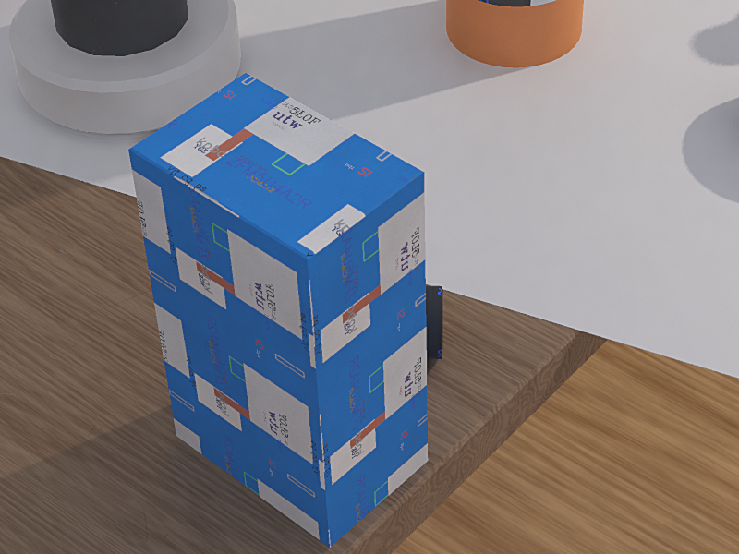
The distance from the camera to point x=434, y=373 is 77.3 centimetres.
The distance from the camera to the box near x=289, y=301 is 61.5 centimetres.
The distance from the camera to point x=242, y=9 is 98.1 centimetres.
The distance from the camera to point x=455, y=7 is 93.0 centimetres.
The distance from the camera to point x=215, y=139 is 63.8 centimetres.
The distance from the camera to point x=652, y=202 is 85.1 centimetres.
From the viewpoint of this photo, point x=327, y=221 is 60.4 centimetres away.
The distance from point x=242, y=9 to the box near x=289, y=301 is 40.3 centimetres.
